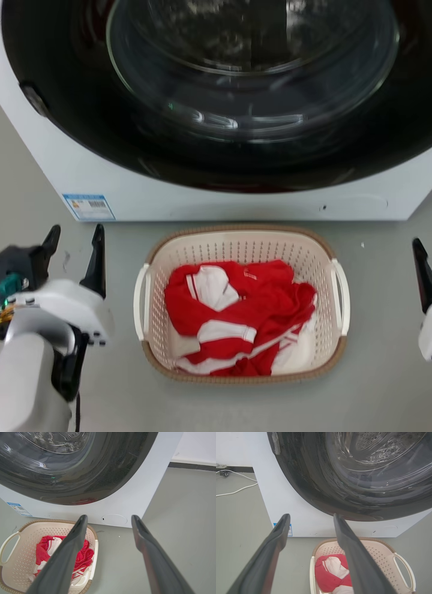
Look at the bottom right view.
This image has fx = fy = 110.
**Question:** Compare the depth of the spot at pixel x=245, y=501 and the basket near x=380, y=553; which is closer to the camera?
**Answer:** basket near x=380, y=553

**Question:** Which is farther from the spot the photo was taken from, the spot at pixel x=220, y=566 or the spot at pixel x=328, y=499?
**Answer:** spot at pixel x=220, y=566

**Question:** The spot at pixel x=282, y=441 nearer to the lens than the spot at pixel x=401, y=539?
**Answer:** Yes

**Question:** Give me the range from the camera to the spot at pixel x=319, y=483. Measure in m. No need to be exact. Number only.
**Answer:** 0.27

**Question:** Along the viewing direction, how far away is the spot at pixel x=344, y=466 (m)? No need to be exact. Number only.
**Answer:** 0.29

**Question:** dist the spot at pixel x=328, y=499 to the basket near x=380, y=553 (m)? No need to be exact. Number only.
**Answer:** 0.33

